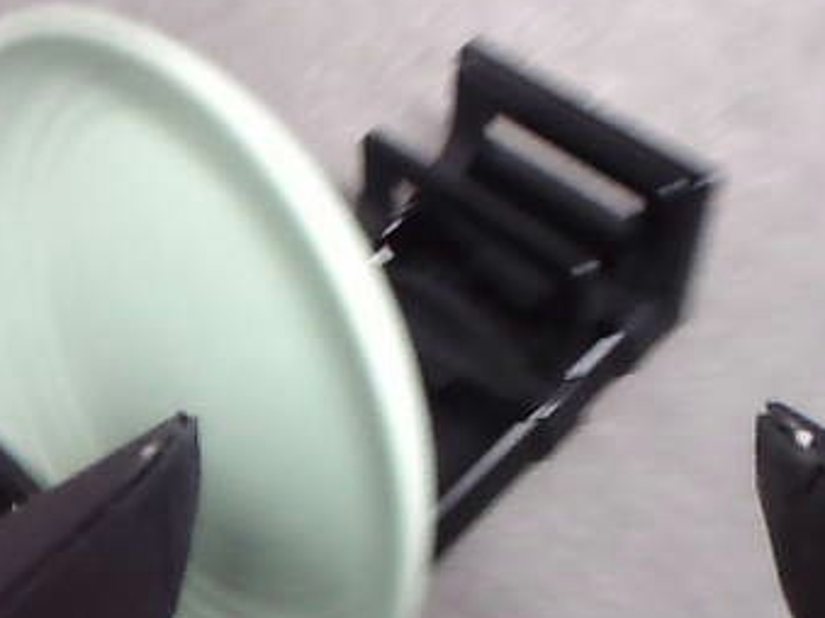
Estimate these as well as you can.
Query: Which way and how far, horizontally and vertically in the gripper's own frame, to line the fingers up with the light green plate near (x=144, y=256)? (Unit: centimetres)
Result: Left by 9.3 cm and down by 4.6 cm.
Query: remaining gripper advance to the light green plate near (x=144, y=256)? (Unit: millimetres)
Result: About 172 mm.
